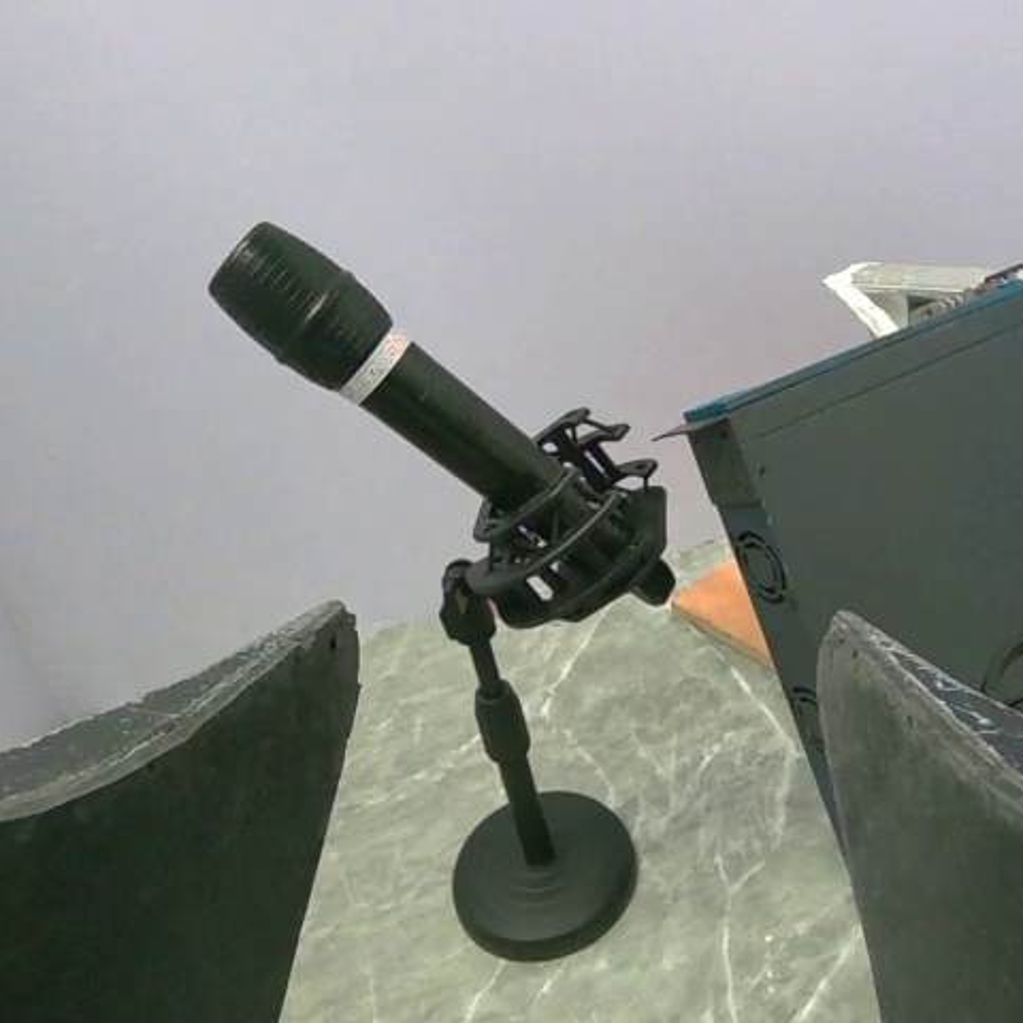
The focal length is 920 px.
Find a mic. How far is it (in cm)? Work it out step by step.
Pixel: (299, 303)
Opposite edges: (233, 249), (612, 563)
Size in the image = √((612 - 233)² + (563 - 249)²) = 492 px
True size ≈ 19.0 cm
Distance = focal length · true size / size in the image = 920 · 19.0 / 492 = 35.5 cm
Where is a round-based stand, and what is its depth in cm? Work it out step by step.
Pixel: (538, 911)
Opposite edges: (457, 908), (634, 846)
Size in the image = √((634 - 457)² + (908 - 846)²) = 188 px
True size ≈ 10.8 cm
Distance = focal length · true size / size in the image = 920 · 10.8 / 188 = 52.9 cm
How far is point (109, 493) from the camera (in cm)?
68.6
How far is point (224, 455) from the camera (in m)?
0.694
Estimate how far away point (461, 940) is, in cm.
52.2
